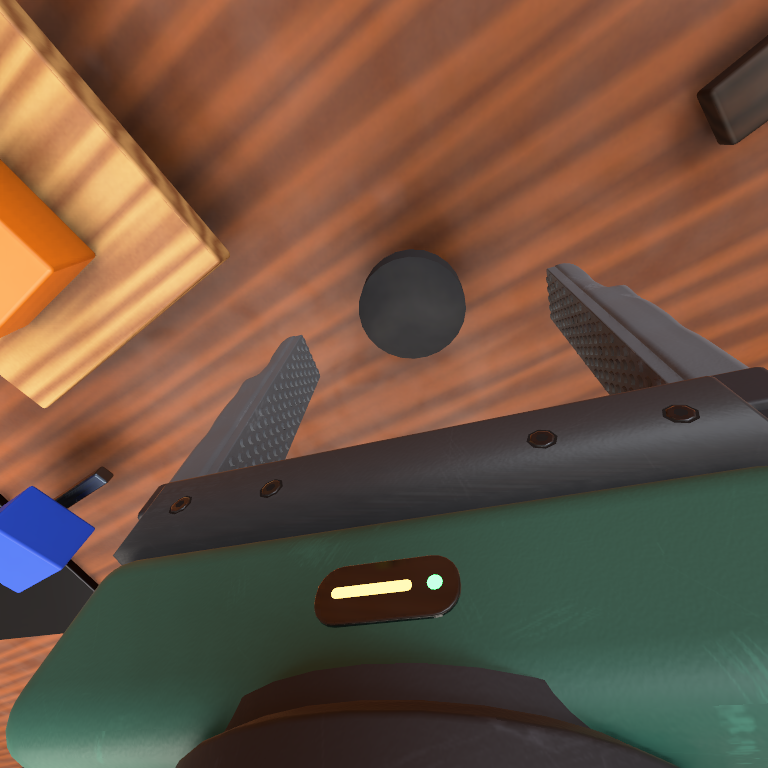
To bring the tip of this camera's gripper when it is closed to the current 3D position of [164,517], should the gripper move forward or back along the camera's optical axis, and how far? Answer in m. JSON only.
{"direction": "back", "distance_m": 0.104}

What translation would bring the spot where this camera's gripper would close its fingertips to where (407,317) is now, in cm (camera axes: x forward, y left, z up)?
(2.2, 0.6, 0.8)

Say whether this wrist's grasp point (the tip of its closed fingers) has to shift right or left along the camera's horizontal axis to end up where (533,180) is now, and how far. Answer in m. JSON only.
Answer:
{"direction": "right", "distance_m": 0.061}

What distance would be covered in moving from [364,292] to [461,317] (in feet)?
0.170

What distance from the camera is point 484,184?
212 mm

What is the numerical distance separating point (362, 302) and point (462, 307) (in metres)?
0.052

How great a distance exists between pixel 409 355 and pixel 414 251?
0.055 metres

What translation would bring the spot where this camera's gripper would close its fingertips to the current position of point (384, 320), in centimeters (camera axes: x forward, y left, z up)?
(2.4, 1.8, 0.7)

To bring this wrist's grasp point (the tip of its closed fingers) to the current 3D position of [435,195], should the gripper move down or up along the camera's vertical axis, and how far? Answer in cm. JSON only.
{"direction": "up", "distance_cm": 7.6}

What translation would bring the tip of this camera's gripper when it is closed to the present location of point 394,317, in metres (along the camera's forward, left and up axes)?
(0.022, 0.012, 0.008)

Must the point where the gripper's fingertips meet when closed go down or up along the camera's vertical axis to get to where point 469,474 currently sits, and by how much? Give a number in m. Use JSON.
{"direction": "down", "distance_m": 0.041}

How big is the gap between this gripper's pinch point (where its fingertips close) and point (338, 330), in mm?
93

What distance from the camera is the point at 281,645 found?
0.049 meters

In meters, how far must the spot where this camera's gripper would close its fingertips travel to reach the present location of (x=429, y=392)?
0.105

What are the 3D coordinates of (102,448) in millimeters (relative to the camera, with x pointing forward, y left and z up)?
(334, 236, -54)

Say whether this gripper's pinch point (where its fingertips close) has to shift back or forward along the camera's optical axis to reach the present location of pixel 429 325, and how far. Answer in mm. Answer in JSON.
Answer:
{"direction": "forward", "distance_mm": 23}

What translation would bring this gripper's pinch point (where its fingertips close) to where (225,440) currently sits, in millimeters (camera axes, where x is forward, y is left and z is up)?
(-62, 66, -43)

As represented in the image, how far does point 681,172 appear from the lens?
203 mm

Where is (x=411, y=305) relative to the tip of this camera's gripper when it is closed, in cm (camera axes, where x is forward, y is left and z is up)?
(1.8, 0.4, 1.4)

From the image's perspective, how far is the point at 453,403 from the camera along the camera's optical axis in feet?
0.936
